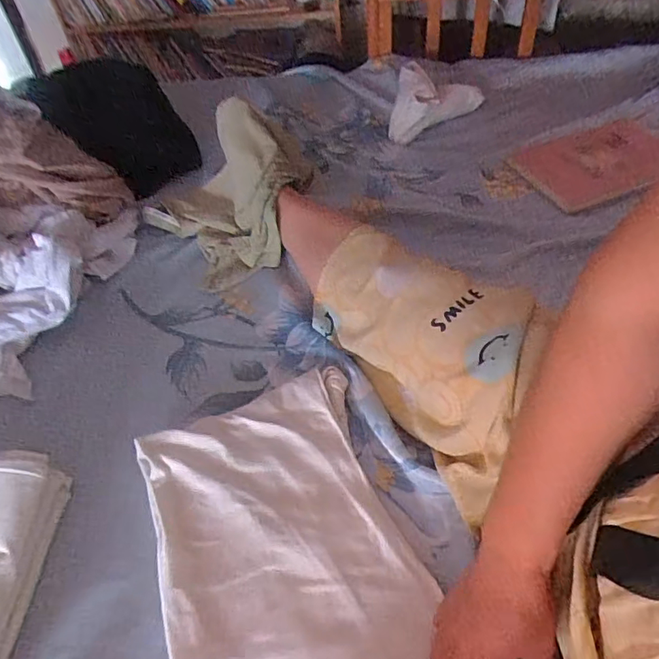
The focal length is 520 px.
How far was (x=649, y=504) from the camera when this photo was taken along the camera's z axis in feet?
0.997

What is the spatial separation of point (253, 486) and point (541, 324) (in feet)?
1.070

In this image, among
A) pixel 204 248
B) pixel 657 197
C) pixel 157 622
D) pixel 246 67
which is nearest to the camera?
pixel 657 197

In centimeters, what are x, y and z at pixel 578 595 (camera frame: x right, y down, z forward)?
(16.5, 17.6, 34.3)

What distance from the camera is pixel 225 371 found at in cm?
66.0

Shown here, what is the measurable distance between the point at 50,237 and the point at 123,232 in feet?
0.486

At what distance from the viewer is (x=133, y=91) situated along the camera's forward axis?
3.329 feet

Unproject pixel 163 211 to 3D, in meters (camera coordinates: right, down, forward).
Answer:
(-0.275, -0.196, 0.861)

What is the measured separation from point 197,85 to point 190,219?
39.8 centimetres

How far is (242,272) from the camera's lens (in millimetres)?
771

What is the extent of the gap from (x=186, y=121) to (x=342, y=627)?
38.21 inches

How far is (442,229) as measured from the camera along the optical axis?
78.1 cm

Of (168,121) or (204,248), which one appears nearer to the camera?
(204,248)

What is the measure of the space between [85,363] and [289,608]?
40.1 cm

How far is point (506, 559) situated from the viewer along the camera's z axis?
371mm

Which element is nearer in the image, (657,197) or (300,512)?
(657,197)

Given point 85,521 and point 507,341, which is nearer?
point 507,341

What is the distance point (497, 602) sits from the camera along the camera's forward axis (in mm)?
365

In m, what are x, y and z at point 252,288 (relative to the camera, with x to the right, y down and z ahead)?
(-0.112, -0.059, 0.752)

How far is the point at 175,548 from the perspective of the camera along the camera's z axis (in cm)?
50.2

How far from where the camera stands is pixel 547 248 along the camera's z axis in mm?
744

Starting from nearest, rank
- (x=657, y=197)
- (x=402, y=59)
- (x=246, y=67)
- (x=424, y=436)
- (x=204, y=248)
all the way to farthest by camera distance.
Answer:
(x=657, y=197), (x=424, y=436), (x=204, y=248), (x=402, y=59), (x=246, y=67)

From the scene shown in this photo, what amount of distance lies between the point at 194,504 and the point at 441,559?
249 millimetres
